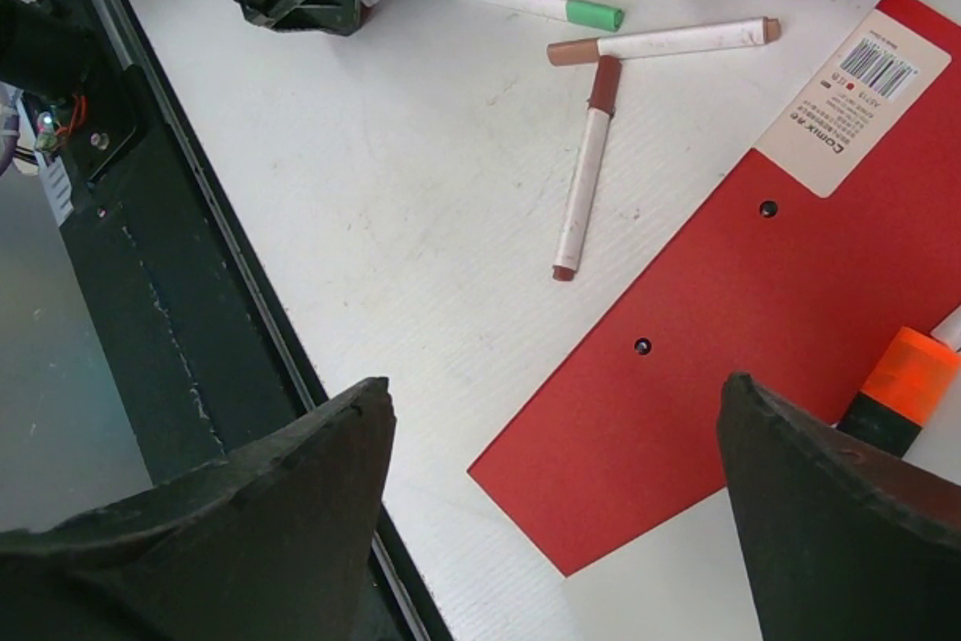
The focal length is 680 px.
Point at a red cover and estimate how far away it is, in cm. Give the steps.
Position in the image: (778, 297)
Opposite edges: (705, 201), (866, 373)
Size in pixels = √((866 - 705)² + (373 - 201)²) = 236 px
Actual size ≈ 10.5 cm
Distance from the camera = focal length · actual size / size in pixels = 680 · 10.5 / 236 = 30.3 cm
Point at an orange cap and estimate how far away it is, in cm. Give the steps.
Position in the image: (917, 368)
Opposite edges: (892, 409), (933, 340)
Size in pixels = √((933 - 892)² + (409 - 340)²) = 80 px
Actual size ≈ 3.2 cm
Distance from the camera = focal length · actual size / size in pixels = 680 · 3.2 / 80 = 27.2 cm
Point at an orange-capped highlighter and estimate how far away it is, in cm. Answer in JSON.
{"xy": [894, 404], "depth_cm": 27.0}
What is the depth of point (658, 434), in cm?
31.9
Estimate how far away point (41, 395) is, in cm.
51.6
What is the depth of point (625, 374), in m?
0.327
